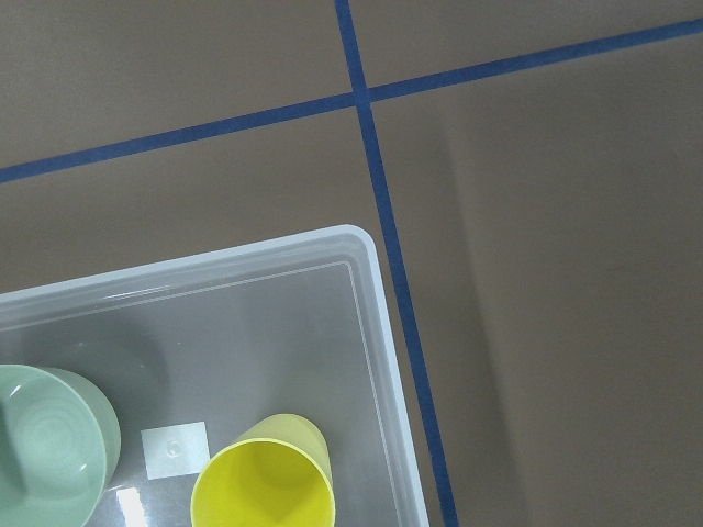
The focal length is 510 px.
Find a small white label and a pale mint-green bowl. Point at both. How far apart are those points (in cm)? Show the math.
Small white label: pixel (174, 450), depth ≈ 35.1 cm
Pale mint-green bowl: pixel (49, 446), depth ≈ 35.2 cm
Offset in the image plane ≈ 8.6 cm
Depth offset = 35.2 - 35.1 = 0.1 cm
Straight-line distance = √(offset in the image plane² + depth offset²) = √(8.6² + 0.1²) = 8.6 cm
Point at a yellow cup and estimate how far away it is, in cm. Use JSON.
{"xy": [264, 485], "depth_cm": 33.8}
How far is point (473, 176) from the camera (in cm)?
35.0
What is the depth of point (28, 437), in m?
0.352
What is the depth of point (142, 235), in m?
0.353
